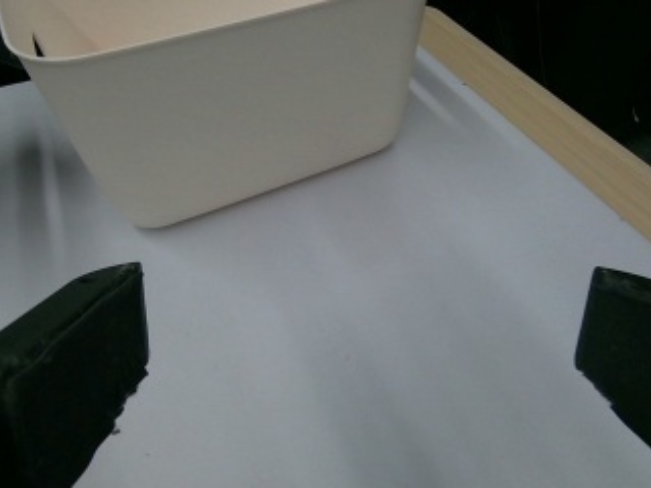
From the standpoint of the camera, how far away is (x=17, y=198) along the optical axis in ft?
1.173

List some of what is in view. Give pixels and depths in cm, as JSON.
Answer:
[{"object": "bin", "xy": [222, 102], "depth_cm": 26.6}]

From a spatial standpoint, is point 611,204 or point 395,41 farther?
point 611,204

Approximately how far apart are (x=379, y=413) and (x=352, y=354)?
0.038 metres

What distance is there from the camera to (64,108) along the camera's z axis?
23.4 cm

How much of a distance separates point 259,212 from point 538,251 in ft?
0.687

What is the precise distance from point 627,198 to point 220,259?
0.344m

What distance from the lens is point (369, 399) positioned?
25.8 cm

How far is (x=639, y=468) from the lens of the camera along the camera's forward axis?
23.5 cm

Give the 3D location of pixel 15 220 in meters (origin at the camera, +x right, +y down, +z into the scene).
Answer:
(-0.246, -0.019, 0.343)

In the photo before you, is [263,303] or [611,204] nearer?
[263,303]

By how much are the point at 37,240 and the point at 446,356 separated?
0.308 m

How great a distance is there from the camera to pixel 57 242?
1.081ft

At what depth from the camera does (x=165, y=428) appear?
24.9 centimetres

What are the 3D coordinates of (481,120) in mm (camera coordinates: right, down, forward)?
(144, -114, 412)

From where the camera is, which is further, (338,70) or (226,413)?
(338,70)

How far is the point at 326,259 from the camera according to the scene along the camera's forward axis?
319 millimetres

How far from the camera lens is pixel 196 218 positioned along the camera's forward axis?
0.343m
